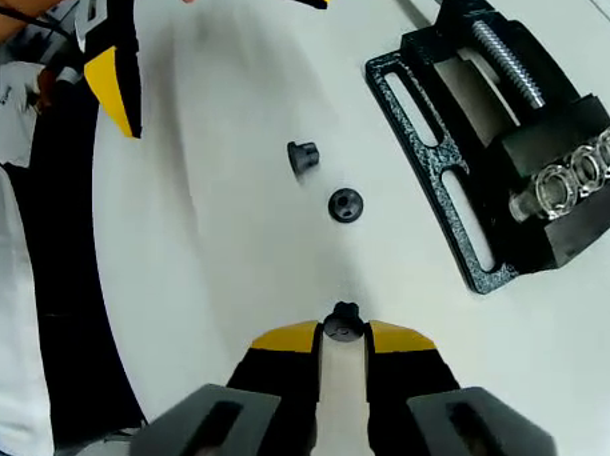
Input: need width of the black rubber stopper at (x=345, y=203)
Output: 17 millimetres
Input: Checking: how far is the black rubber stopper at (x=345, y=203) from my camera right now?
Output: 142 millimetres
